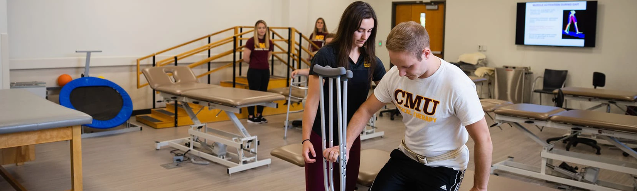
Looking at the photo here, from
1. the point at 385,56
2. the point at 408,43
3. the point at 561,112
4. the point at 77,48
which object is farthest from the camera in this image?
the point at 385,56

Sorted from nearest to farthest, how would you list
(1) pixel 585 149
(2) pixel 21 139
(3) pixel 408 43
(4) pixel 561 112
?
(3) pixel 408 43, (2) pixel 21 139, (4) pixel 561 112, (1) pixel 585 149

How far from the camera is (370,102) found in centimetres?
208

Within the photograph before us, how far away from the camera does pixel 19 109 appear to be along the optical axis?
9.52 feet

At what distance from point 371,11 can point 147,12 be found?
569 centimetres

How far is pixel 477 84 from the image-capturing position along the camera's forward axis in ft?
25.7

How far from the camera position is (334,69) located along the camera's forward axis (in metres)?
1.80

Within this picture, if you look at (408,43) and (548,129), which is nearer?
(408,43)

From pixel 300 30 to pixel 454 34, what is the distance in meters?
2.68

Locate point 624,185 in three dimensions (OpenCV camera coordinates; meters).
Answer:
(2.22, 0.65, 3.89)

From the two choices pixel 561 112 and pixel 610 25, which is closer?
pixel 561 112

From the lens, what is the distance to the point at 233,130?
6.06 meters

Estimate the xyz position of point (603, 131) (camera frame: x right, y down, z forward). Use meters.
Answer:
(1.96, 0.25, 3.71)

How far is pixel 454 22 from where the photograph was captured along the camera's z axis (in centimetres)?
926

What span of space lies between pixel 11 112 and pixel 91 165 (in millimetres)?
1722

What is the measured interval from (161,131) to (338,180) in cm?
421

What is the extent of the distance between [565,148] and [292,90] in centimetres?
291

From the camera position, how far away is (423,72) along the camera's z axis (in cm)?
181

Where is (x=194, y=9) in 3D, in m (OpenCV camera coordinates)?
(-1.79, -1.24, 7.68)

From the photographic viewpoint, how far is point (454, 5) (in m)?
9.20

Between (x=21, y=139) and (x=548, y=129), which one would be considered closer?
(x=21, y=139)

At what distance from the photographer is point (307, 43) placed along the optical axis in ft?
30.1

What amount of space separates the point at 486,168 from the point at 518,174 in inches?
112
